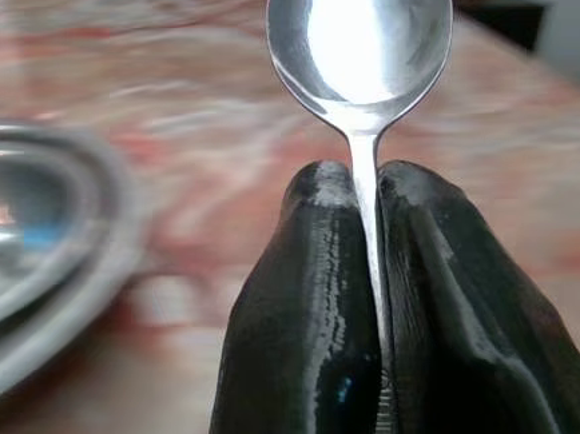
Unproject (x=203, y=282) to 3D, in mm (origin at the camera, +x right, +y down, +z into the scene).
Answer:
(-36, 27, 222)

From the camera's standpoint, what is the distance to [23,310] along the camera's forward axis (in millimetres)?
145

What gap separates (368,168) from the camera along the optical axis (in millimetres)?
102

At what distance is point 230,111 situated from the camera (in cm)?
39.0

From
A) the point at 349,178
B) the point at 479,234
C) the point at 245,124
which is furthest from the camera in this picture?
the point at 245,124

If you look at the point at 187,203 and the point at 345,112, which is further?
the point at 187,203

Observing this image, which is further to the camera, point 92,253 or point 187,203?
point 187,203

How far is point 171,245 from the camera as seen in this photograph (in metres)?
0.245

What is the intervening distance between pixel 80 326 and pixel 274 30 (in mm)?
90

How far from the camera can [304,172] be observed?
10.1 cm

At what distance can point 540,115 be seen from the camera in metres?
0.404

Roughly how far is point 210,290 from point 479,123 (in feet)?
0.848

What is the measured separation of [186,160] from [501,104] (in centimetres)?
26.0

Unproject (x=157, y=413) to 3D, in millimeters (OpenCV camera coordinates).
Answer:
(-41, 60, 167)

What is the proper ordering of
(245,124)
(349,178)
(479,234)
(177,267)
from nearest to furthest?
1. (479,234)
2. (349,178)
3. (177,267)
4. (245,124)

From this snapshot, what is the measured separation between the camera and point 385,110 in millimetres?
119

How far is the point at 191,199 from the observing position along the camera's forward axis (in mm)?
281

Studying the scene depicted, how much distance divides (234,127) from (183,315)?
0.187 m

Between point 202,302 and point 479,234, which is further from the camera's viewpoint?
point 202,302

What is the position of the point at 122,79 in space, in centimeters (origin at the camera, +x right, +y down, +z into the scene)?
(-14.4, -11.8, 44.7)

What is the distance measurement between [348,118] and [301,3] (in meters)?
0.033

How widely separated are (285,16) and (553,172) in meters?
0.250

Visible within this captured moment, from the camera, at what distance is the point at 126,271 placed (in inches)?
6.14
